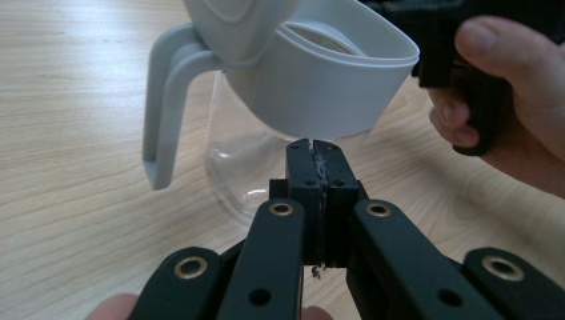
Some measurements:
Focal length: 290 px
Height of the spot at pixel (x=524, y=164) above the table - 6 cm
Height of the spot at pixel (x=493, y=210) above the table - 0 cm
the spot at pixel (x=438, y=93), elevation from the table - 7 cm
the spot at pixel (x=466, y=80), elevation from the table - 9 cm
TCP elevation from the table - 7 cm
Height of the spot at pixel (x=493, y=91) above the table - 9 cm
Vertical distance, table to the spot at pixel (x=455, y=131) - 6 cm
